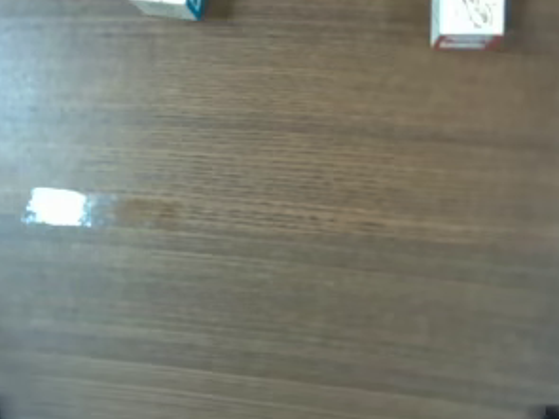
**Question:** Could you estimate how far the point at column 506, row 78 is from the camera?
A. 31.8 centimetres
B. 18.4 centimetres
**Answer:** A

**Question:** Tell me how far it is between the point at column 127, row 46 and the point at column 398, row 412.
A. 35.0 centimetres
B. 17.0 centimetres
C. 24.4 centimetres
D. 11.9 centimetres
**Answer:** C

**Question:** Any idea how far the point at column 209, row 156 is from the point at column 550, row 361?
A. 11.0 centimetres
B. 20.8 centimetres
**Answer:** B

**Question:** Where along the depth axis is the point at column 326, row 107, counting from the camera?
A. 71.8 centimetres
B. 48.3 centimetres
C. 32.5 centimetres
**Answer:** C

